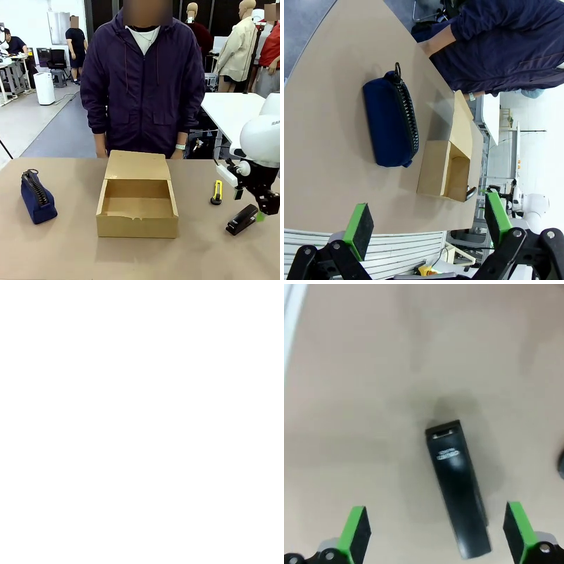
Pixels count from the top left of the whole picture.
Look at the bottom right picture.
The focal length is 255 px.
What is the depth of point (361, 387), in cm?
21.8
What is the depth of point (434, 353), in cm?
20.9
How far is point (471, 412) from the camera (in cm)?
22.3
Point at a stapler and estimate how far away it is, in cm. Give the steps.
Pixel: (458, 489)
Edge pixels: (442, 496), (478, 485)
Size in pixels = √((478 - 442)² + (496 - 485)²) = 38 px
Physical size ≈ 3.0 cm
Distance = focal length × physical size / size in pixels = 255 × 3.0 / 38 = 20.1 cm
